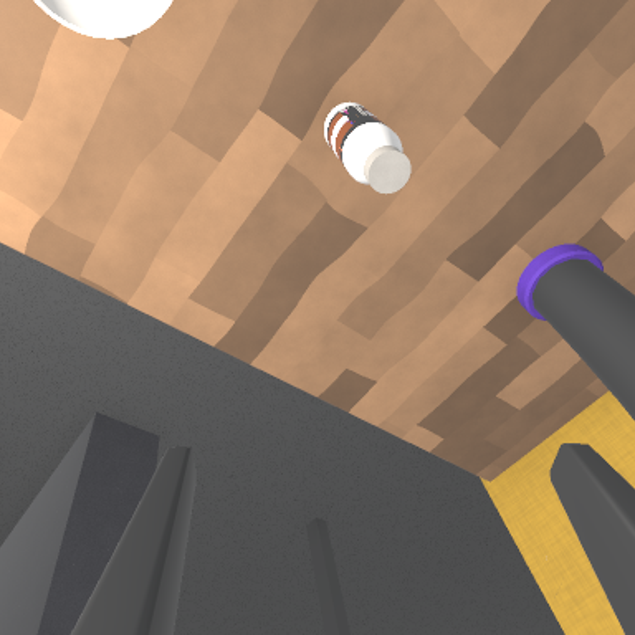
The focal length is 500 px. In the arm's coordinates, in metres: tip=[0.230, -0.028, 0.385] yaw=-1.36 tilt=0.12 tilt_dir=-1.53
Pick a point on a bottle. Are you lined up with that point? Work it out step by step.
Bottle: pixel (367, 148)
Where the gripper would land: (254, 108)
Error right in the image ≈ 0.072 m
Error up in the image ≈ -0.007 m
Image right, in the arm's axes = (cos(yaw), sin(yaw)) = (cos(-1.36), sin(-1.36)) = (0.209, -0.978)
Image up, in the arm's axes = (-sin(yaw), cos(yaw)) = (0.978, 0.209)
Move = error right · image right + error up · image up = 0.072 · (0.209, -0.978) + (-0.007) · (0.978, 0.209) = (0.008, -0.072) m
Goal = tip + move = (0.230, -0.028) + (0.008, -0.072) = (0.238, -0.100) m
Distance to move = √(0.008² + (-0.072)²) = 0.072 m
Lined up (within 0.02 m)? 0.072 ≥ 0.02, so no
